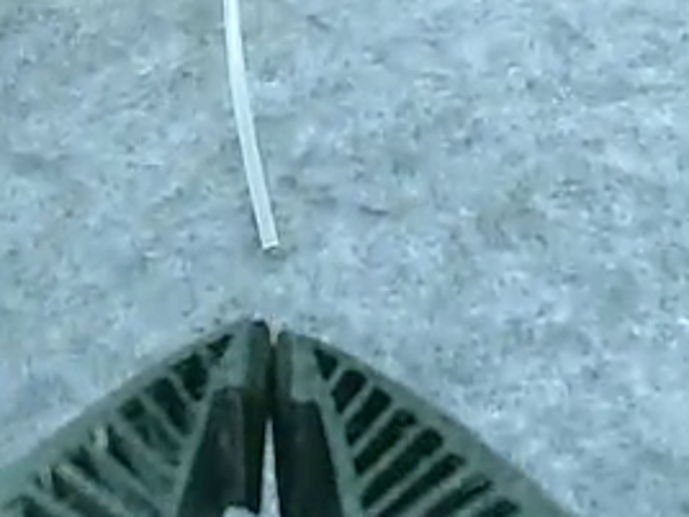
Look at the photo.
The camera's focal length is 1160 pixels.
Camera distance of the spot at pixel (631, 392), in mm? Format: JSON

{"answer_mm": 185}

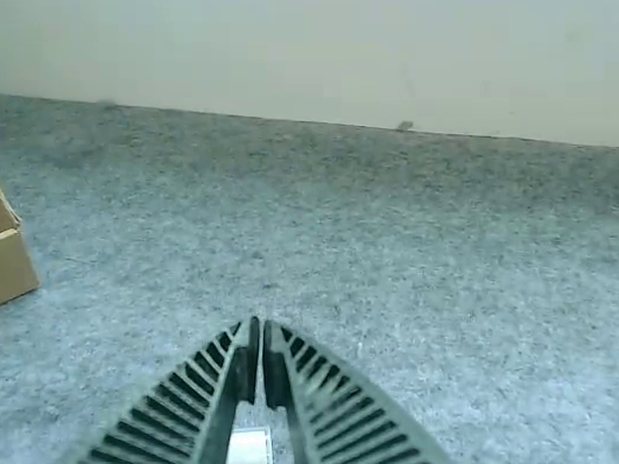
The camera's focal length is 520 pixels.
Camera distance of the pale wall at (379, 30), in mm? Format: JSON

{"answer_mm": 391}

